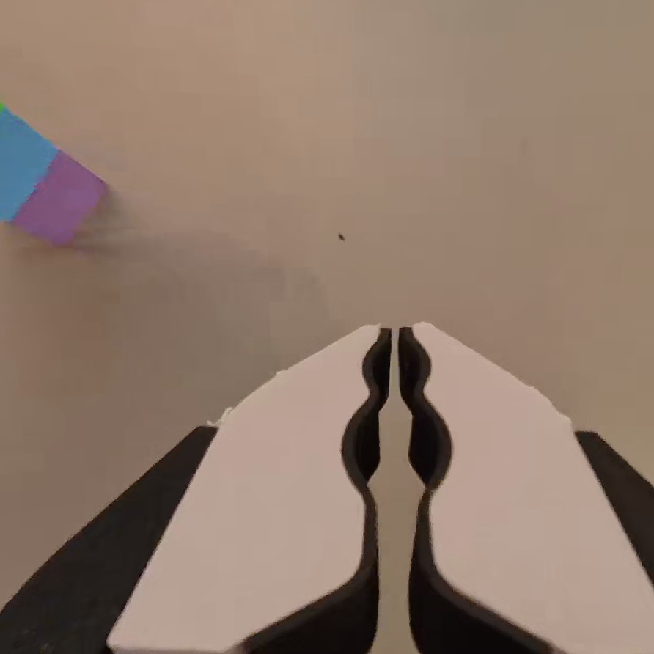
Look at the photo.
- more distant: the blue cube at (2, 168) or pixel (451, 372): The blue cube at (2, 168)
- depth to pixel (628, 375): 18 centimeters
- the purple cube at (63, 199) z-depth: 19 centimeters
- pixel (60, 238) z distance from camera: 20 centimeters
